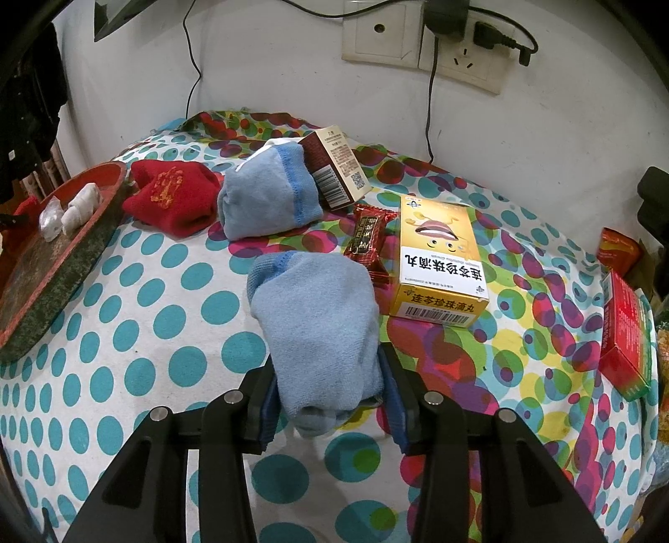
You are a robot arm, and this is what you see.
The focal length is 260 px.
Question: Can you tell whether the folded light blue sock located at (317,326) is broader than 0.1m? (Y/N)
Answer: N

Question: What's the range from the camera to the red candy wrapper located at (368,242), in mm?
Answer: 151mm

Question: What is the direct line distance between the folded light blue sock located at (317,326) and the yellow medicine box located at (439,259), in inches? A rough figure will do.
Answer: 3in

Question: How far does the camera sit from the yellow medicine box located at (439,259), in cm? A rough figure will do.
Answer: 13cm

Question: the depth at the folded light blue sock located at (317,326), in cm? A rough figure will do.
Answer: 10cm

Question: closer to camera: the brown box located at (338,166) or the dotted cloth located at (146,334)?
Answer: the dotted cloth

